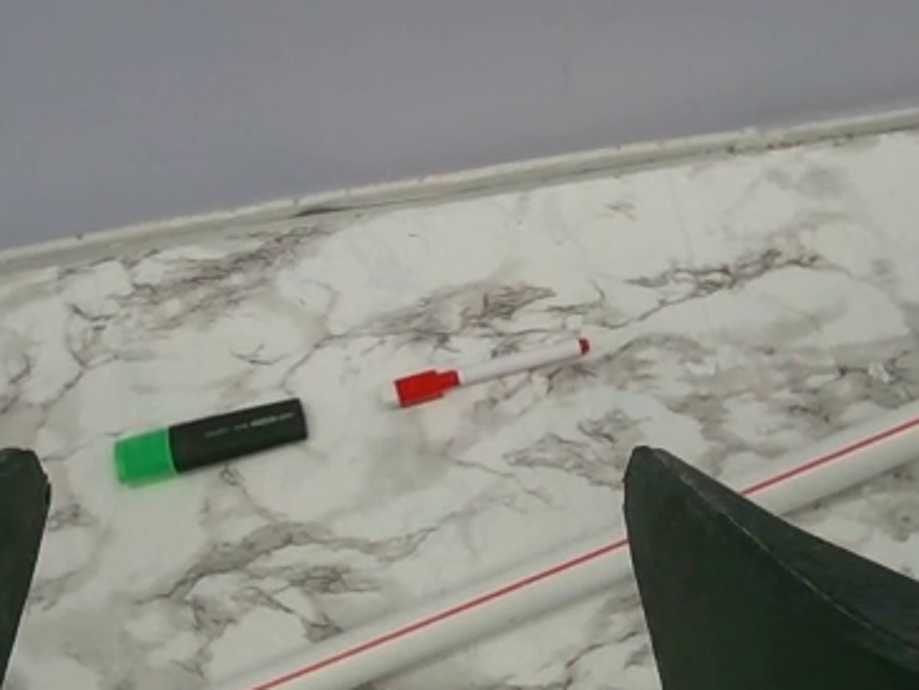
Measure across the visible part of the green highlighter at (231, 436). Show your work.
Actual size ≈ 10.3 cm
Edge pixels: (117, 465), (303, 418)
Apparent size = √((303 − 117)² + (465 − 418)²) = 192 px
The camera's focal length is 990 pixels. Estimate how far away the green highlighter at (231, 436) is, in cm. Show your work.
Depth = focal length × actual size / apparent size = 990 × 10.3 / 192 = 53.1 cm
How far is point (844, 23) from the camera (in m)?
0.51
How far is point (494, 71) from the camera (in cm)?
52.9
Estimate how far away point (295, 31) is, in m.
0.49
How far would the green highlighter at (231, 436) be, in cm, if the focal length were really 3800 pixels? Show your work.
Depth = focal length × actual size / apparent size = 3800 × 10.3 / 192 = 203.9 cm
